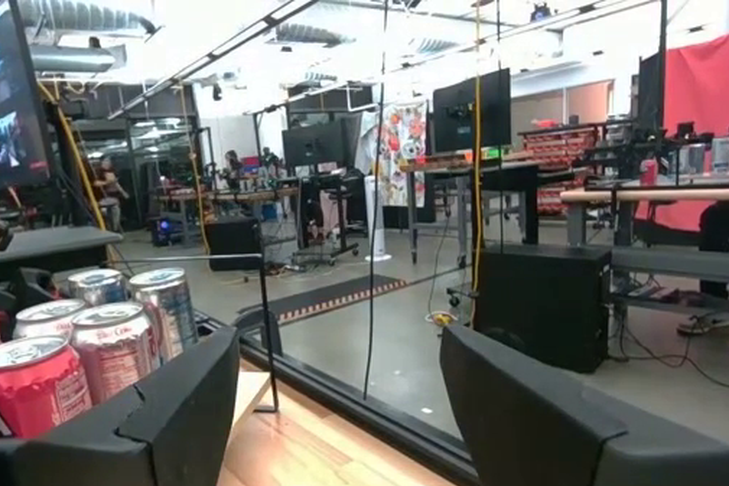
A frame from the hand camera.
**Approach-axis distance from fingertips to the silver can located at (113,333), please. Roughly is fine.**
The silver can located at (113,333) is 21 cm ahead.

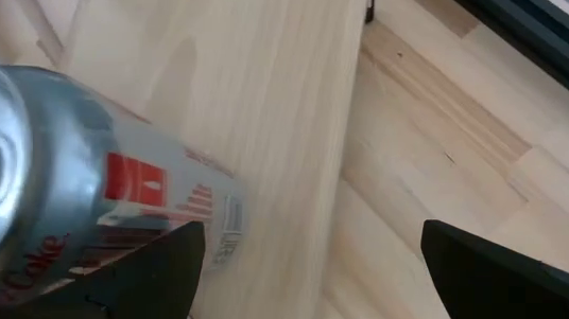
**Approach-axis distance from fingertips to the plank located at (222,55), please. Roughly is fine.**
The plank located at (222,55) is 12 cm ahead.

